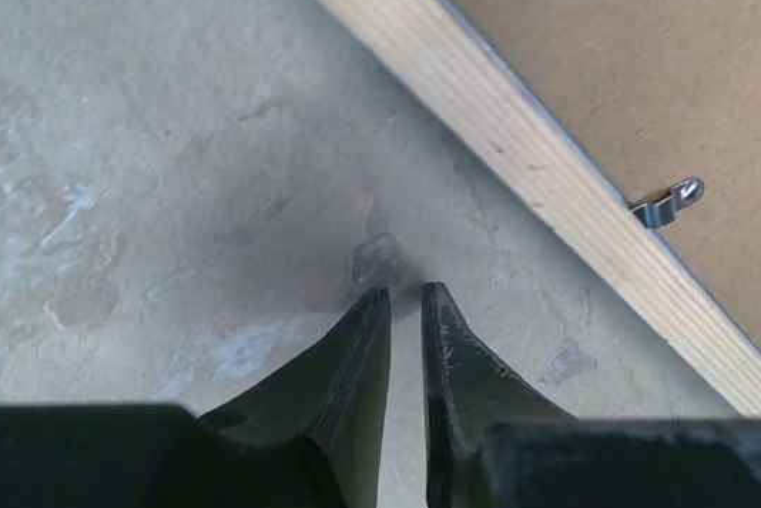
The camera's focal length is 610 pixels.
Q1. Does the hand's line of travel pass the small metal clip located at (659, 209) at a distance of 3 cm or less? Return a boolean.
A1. false

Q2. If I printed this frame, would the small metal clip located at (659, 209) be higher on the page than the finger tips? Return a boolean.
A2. true

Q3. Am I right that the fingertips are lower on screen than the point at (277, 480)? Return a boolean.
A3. false

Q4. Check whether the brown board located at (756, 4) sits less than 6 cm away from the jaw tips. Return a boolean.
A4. false

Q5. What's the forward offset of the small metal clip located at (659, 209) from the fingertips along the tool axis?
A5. 0.5 in

